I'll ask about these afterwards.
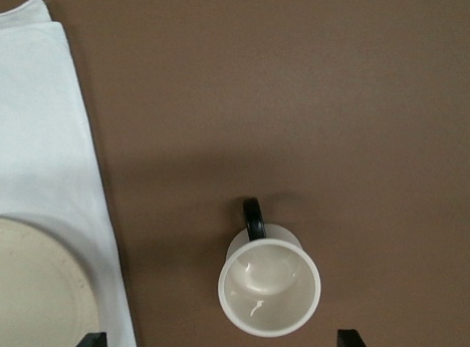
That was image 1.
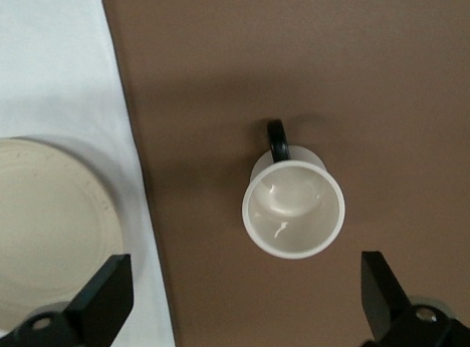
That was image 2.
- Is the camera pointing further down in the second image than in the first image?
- yes
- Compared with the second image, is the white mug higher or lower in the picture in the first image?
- lower
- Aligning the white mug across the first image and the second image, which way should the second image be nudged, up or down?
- down
